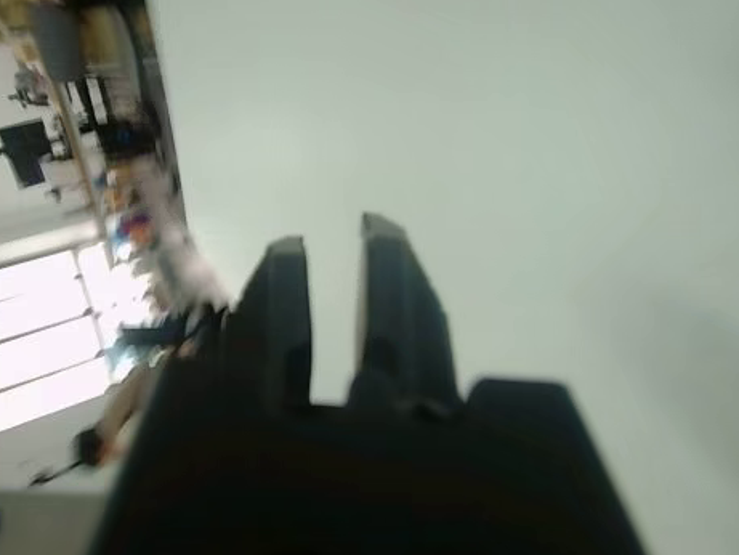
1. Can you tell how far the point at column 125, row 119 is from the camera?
About 2.96 m
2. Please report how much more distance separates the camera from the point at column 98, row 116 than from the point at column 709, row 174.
About 2.80 m
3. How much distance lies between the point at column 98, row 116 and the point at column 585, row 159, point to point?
About 3.45 m
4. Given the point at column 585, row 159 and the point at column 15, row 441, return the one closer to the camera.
The point at column 585, row 159
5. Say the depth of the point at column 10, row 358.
About 2.64 m
